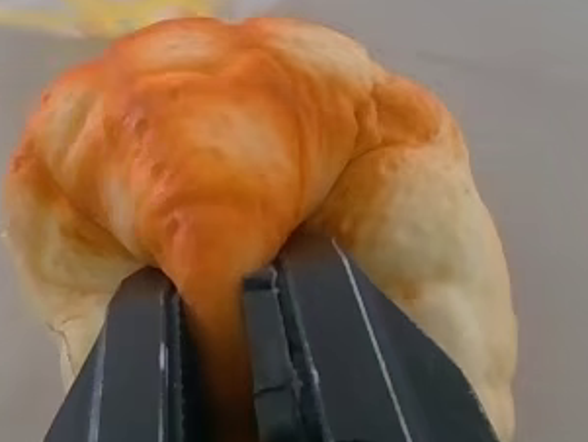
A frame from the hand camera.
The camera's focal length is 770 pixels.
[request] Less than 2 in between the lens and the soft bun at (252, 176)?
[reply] No
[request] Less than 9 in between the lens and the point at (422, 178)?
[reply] Yes
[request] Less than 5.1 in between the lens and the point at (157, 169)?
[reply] Yes
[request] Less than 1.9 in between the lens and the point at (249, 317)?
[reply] No
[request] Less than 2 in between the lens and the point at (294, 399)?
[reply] No
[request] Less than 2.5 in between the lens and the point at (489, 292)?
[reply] No
